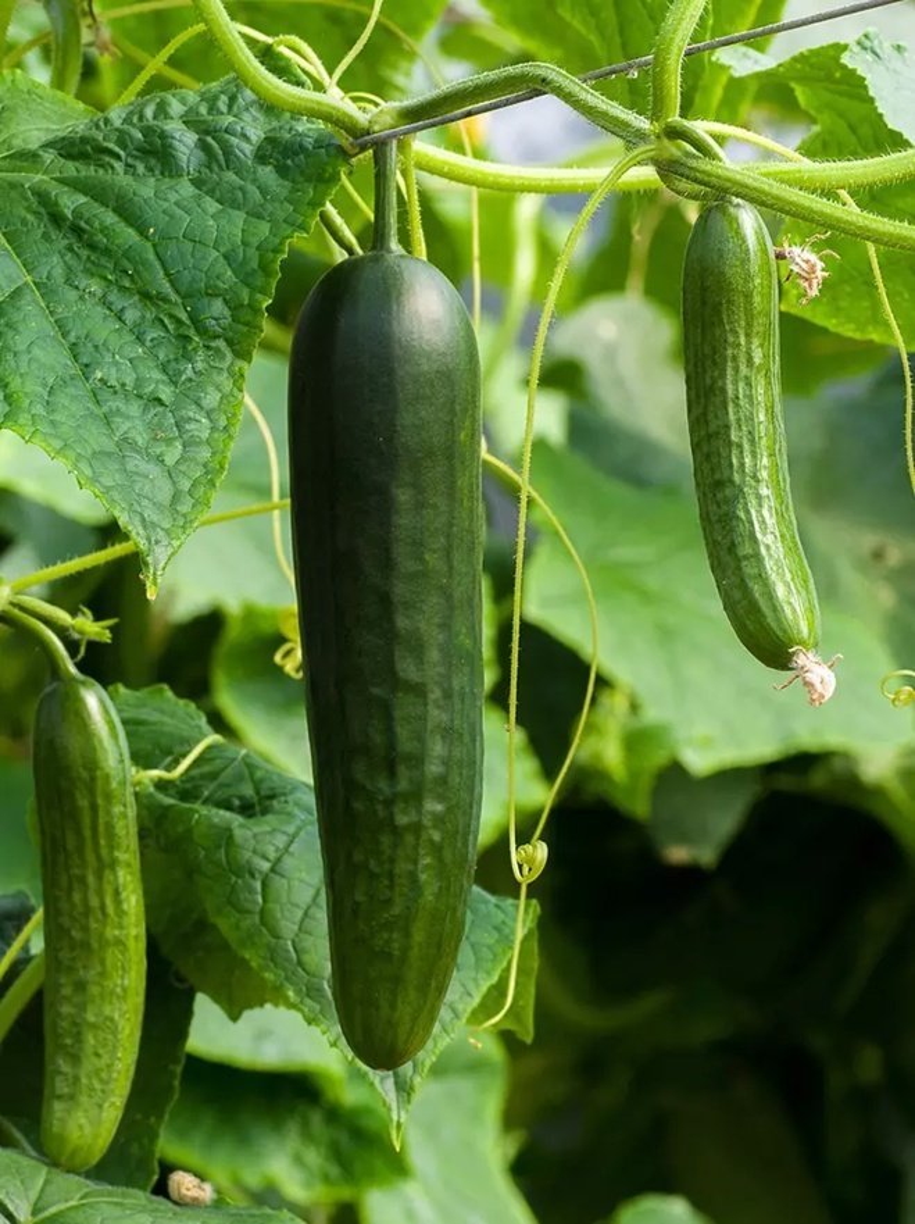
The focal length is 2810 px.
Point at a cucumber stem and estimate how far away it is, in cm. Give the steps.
Location: (386, 197)
Opposite edges: (386, 141), (386, 250)
Size in the image = 250 - 141 = 109 px
Physical size: about 2.4 cm
Depth = focal length * physical size / size in the image = 2810 * 2.4 / 109 = 61.9 cm
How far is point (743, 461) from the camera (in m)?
0.620
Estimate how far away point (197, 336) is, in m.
0.628
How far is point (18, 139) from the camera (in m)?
0.687
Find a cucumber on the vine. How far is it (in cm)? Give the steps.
Location: (393, 625)
Opposite edges: (379, 153), (400, 1063)
Size in the image = sqrt((400 - 379)^2 + (1063 - 153)^2) = 910 px
Physical size: about 19.8 cm
Depth = focal length * physical size / size in the image = 2810 * 19.8 / 910 = 61.1 cm
